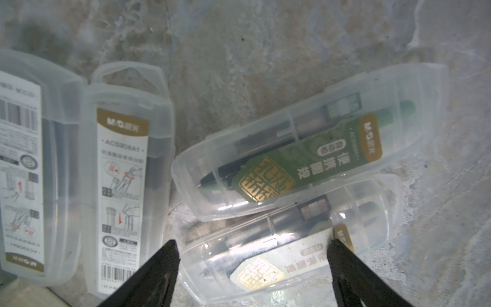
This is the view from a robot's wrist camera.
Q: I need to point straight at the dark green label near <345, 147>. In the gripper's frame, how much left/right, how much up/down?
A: Right: 1.8in, then up: 2.1in.
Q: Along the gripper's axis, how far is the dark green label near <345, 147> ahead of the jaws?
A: Approx. 0.5in.
